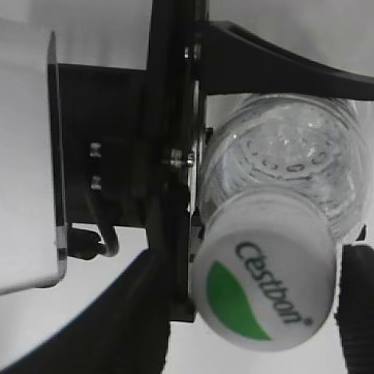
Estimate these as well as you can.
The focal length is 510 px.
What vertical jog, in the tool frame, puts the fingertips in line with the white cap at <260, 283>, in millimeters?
Jog 10 millimetres up.

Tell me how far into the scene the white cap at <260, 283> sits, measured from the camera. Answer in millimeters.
Looks like 105 millimetres.

